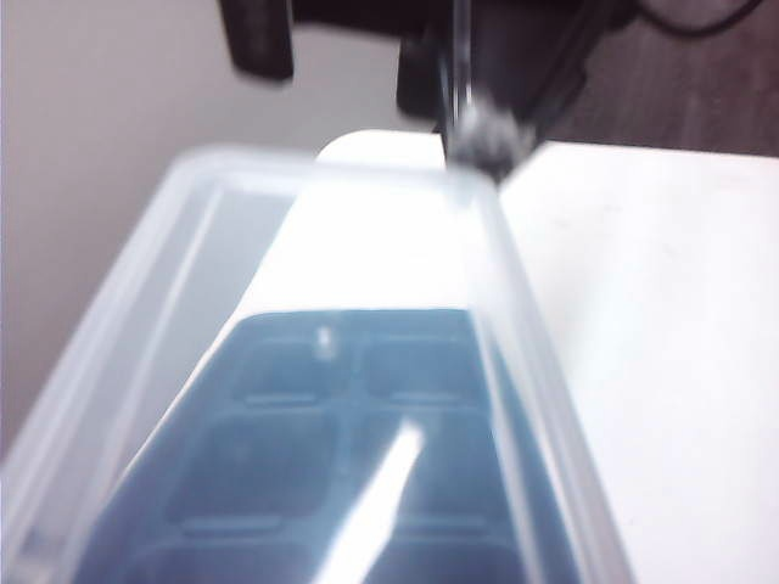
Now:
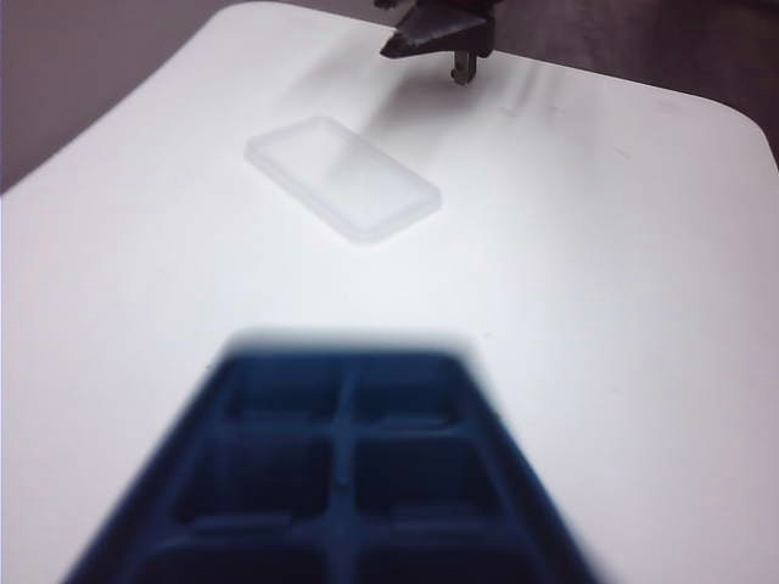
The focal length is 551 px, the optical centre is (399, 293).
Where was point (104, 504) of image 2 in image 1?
out of view
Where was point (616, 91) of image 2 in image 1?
[675, 169]
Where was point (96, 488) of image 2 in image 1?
out of view
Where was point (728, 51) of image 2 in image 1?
out of view
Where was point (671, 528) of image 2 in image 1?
out of view
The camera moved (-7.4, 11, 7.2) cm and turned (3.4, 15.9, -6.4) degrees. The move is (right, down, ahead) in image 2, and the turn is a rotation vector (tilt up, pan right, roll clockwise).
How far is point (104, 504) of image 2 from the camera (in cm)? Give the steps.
In image 1: out of view, so can't triangulate
Depth ≈ 18.8 cm
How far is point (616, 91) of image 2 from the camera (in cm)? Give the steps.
In image 1: (675, 169)
Lens distortion: small
With the camera's turn undone = (675, 169) rotated by (-3.4, -15.9, 6.4) degrees = (511, 233)
Shift in y = 233 - 91 = 142 px
Pixels from centre = 233 - 293 = -60 px
Depth = (focal length * move down - pixels from centre * move ahead) / shift = (551 * 11 - (-60) * 7.2) / 142 = (6061 - (-432)) / 142 = 6493 / 142 = 45.7 cm
